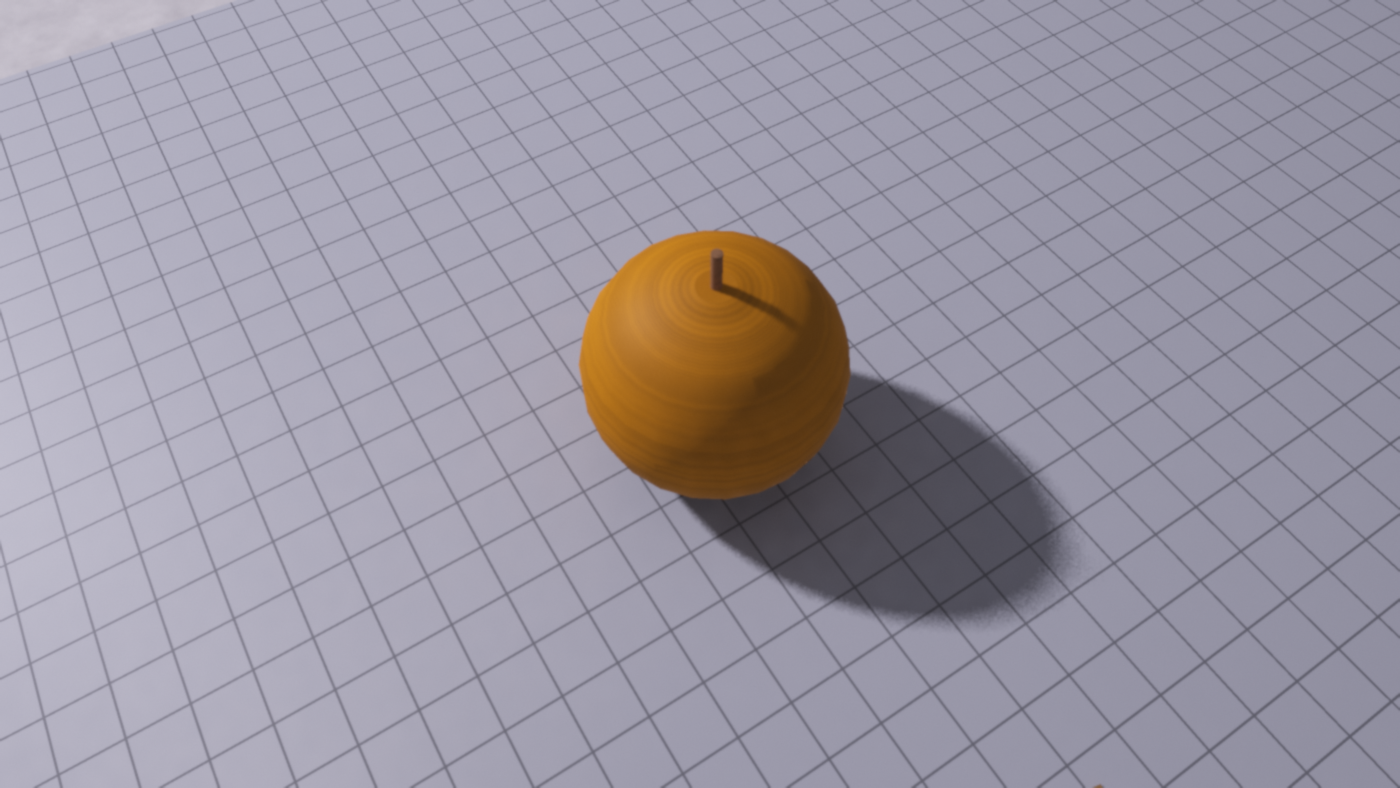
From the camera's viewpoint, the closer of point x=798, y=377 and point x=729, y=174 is point x=798, y=377.
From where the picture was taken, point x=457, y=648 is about twenty-two centimetres away.
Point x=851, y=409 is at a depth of twenty-five centimetres.
